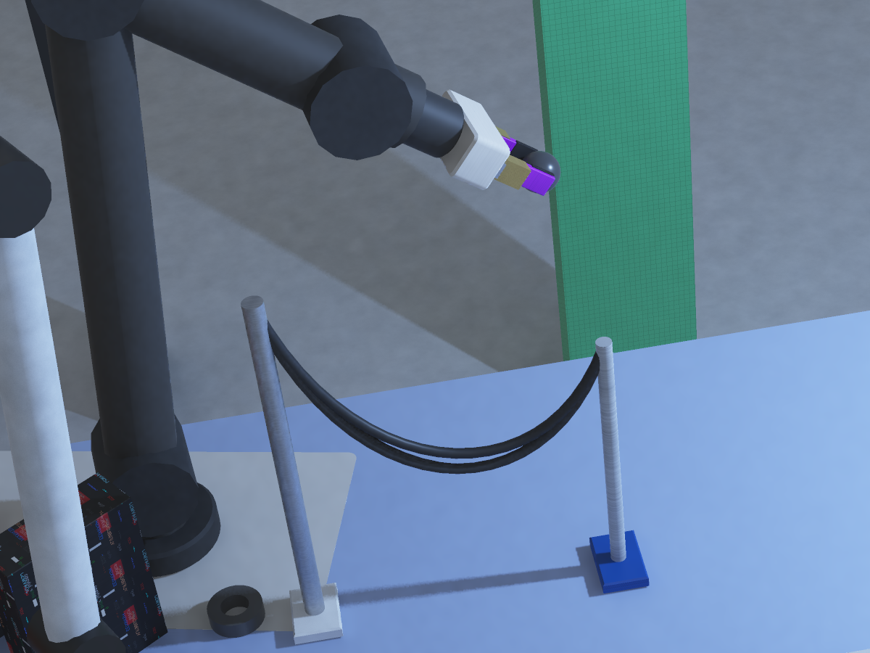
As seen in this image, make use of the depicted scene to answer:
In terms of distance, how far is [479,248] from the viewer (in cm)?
408.8

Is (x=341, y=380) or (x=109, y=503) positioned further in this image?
(x=341, y=380)

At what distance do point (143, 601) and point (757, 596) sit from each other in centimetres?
66.5

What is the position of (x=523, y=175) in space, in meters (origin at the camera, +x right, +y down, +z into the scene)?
(0.094, -0.160, 2.058)

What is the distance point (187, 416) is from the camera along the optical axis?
12.281 feet

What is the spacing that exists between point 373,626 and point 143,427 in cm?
33.2

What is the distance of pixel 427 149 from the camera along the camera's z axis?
6.657 feet

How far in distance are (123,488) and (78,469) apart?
261mm

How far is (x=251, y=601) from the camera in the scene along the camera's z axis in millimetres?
2139

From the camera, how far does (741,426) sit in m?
2.311

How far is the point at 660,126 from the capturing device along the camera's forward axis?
326.9 centimetres

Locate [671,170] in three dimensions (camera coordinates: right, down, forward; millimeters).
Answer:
(408, -268, 3326)

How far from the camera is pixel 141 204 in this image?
1970 millimetres

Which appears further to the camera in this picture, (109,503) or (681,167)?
(681,167)

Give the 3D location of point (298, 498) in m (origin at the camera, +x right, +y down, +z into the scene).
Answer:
(-0.143, 0.179, 2.015)

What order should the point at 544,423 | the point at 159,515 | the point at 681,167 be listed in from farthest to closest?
the point at 681,167, the point at 159,515, the point at 544,423

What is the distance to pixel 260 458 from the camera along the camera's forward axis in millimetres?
2359

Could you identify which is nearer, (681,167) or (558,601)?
(558,601)

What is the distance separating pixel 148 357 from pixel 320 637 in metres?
0.356

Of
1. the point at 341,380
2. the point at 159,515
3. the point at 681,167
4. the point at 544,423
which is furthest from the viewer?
the point at 341,380

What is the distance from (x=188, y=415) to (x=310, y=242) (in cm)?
59.2

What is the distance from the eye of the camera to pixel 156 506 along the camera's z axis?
2.164m

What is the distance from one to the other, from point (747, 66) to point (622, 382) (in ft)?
7.624
